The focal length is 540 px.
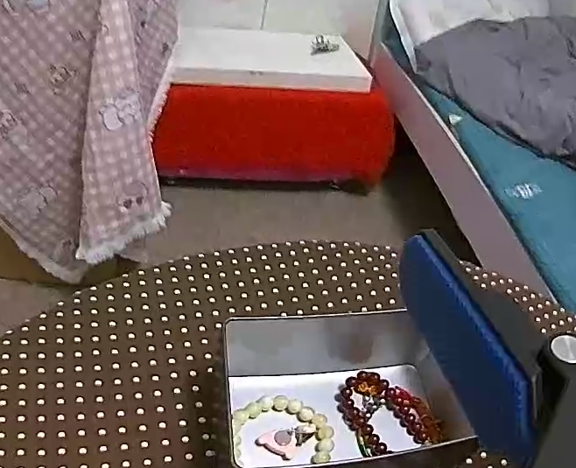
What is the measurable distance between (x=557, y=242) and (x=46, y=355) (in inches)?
36.67

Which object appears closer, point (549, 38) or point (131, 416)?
point (131, 416)

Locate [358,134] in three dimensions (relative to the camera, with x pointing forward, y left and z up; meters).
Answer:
(1.508, -0.201, 0.274)

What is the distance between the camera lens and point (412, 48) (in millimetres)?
1443

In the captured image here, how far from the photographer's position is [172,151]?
4.691ft

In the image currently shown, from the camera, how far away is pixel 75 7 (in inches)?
29.94

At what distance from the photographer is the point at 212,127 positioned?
1401 millimetres

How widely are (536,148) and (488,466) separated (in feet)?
3.38

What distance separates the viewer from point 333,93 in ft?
4.62

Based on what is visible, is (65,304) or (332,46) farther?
(332,46)

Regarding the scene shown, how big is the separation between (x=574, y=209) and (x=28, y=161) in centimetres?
110.6

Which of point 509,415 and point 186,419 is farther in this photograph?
point 186,419

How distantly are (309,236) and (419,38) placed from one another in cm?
63.6

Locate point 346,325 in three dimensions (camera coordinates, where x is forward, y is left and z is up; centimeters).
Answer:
(31.7, -3.5, -5.5)

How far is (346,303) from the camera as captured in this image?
1.333 ft

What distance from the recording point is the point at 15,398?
0.29 m

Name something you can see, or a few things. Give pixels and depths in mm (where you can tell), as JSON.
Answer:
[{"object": "silver tin box", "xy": [319, 330], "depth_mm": 315}, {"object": "pale green bead bracelet", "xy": [281, 433]}, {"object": "dark red bead bracelet", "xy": [389, 413]}, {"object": "pink checked cloth", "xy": [22, 38], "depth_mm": 776}, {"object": "round brown dotted table", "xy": [74, 387], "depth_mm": 310}, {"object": "red bench", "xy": [271, 116], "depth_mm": 1416}]

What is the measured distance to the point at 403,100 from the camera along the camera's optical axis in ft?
4.92
